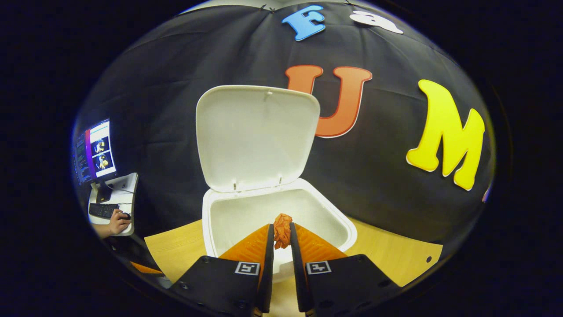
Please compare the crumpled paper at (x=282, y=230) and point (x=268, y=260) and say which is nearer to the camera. Point (x=268, y=260).
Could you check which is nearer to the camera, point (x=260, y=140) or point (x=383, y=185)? Point (x=260, y=140) is nearer the lens.
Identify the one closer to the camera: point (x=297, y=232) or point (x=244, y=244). The nearer one is point (x=244, y=244).
